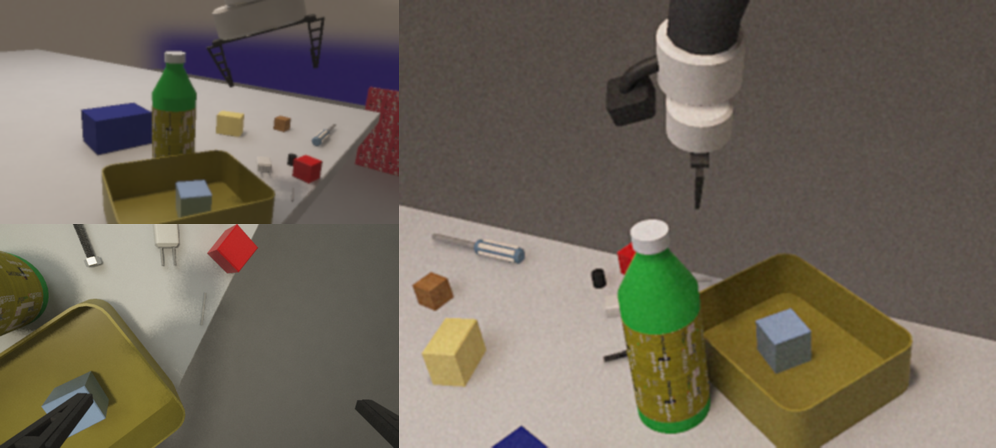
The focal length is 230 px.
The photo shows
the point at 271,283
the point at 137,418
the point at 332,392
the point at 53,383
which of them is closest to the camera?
the point at 53,383

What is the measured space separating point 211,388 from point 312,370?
0.737 meters

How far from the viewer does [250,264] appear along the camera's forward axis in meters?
1.248

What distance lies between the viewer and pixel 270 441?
5.193ft

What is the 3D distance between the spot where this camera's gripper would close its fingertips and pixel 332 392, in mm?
1877

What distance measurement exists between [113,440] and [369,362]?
78.05 inches

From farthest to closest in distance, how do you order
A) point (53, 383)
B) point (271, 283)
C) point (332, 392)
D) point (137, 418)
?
1. point (332, 392)
2. point (271, 283)
3. point (137, 418)
4. point (53, 383)

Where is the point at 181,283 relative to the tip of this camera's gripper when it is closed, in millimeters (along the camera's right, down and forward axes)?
(-30, -85, 162)

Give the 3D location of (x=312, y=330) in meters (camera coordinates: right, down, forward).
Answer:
(0.736, -0.034, 1.475)

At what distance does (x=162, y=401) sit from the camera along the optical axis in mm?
274

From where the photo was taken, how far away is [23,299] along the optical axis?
16.5 centimetres

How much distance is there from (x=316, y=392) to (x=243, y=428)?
0.589 metres

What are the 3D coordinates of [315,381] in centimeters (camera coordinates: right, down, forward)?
(81.0, 31.5, 158.0)

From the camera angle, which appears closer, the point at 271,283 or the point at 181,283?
the point at 181,283

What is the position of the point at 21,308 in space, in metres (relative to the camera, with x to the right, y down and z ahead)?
(-0.130, -0.020, 0.166)

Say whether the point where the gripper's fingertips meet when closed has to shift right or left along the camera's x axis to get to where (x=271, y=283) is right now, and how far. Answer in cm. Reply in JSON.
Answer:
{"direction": "right", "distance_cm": 41.1}

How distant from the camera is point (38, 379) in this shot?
22.9cm

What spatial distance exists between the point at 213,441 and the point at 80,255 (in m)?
1.453

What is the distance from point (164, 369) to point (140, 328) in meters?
0.058

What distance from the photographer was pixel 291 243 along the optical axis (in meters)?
1.293

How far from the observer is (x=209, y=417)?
139.2 cm

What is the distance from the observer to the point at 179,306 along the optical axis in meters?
0.257

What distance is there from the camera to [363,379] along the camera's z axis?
5.633 feet

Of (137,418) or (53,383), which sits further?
(137,418)

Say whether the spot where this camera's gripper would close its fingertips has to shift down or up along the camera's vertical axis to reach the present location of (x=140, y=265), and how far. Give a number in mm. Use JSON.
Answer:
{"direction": "up", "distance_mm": 99}

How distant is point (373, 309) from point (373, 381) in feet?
1.903

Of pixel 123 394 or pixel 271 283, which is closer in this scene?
pixel 123 394
